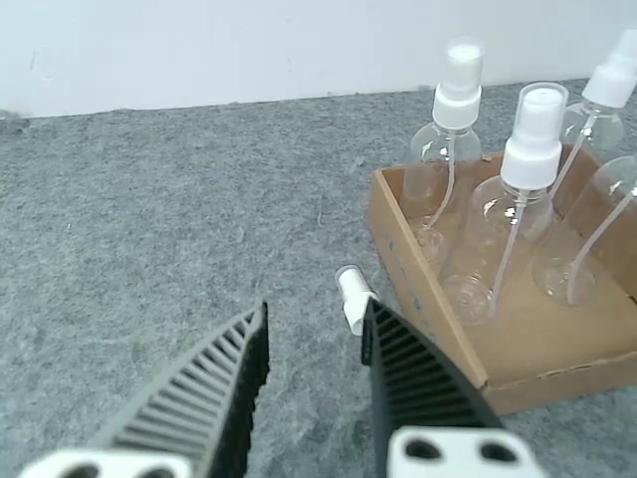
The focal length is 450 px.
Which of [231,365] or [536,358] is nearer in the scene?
[231,365]

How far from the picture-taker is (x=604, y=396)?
0.883 feet

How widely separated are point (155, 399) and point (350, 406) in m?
0.201

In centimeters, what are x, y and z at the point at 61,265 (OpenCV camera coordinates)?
(-20.0, 1.8, 35.3)

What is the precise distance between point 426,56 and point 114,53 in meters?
0.344

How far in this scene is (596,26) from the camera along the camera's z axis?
19.94 inches

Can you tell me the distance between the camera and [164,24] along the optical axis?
1.519 ft

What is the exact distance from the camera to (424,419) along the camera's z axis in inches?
3.44

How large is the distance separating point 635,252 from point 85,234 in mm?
415

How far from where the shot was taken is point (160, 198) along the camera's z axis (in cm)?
39.8

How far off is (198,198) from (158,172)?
5.6 centimetres

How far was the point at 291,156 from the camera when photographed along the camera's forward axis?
43.9cm

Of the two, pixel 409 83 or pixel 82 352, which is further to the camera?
pixel 409 83

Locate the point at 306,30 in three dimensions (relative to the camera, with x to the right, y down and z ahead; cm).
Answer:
(-1.2, -22.8, 48.6)

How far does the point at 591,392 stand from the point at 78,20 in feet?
1.760

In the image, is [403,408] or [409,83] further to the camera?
[409,83]

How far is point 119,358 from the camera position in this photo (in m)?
0.300

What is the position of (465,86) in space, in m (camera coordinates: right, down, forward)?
(0.079, -0.083, 0.240)

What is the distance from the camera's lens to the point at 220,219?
38.0 centimetres

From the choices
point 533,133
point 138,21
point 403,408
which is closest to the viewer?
point 403,408

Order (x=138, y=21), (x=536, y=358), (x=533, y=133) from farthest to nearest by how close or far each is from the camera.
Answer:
(x=138, y=21), (x=536, y=358), (x=533, y=133)

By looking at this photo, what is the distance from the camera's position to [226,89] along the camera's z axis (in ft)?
1.704

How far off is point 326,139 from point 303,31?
0.426ft
